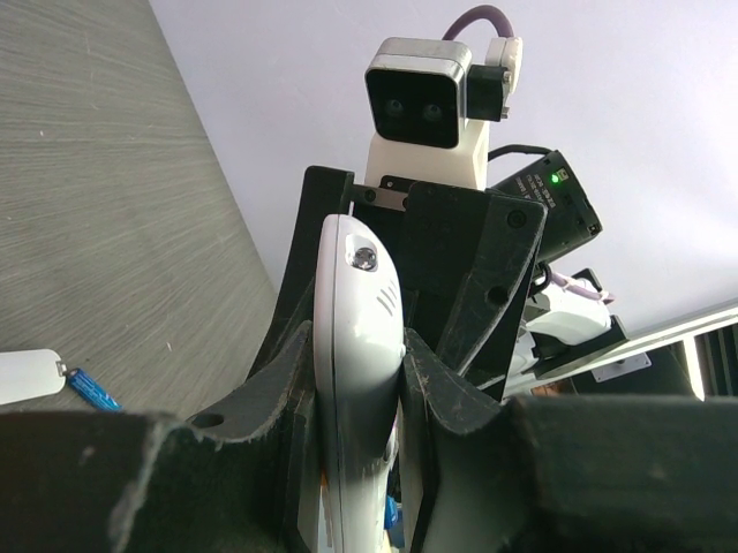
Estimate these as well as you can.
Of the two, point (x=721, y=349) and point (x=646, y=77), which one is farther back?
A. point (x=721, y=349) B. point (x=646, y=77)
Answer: A
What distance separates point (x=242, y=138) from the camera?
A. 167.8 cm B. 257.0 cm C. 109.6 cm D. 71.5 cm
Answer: D
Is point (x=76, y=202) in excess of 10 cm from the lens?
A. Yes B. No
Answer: A
